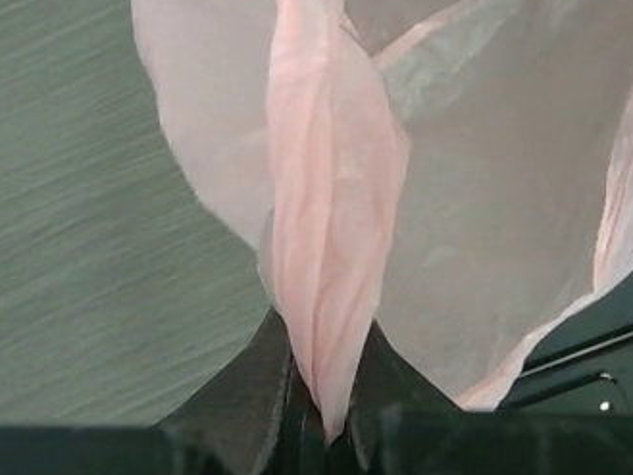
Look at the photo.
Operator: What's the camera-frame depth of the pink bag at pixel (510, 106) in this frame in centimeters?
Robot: 38.5 cm.
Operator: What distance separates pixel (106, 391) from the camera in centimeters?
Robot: 42.5 cm.
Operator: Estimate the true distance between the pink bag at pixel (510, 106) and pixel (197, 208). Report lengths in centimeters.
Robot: 17.6 cm.
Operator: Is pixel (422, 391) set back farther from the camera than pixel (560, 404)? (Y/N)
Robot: N.
